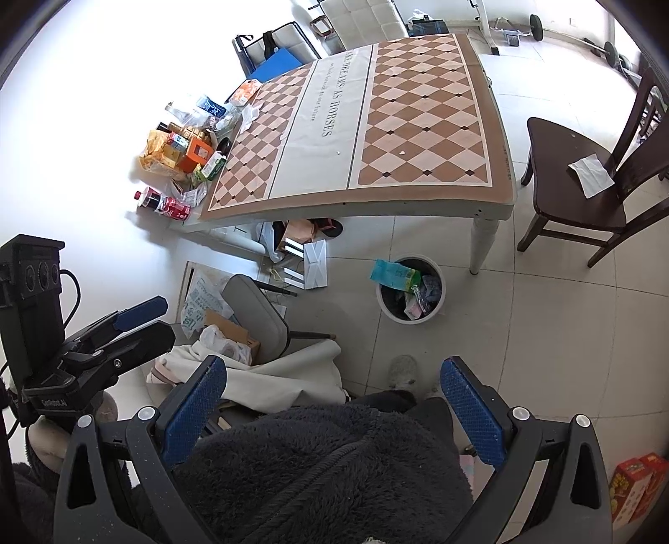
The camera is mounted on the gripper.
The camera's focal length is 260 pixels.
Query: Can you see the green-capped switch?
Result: No.
Query: Do you see a red bottle anywhere?
Result: Yes.
Query: Need depth of the grey chair at (255, 312) from the camera. Tell me briefly.
Result: 96.5 centimeters from the camera.
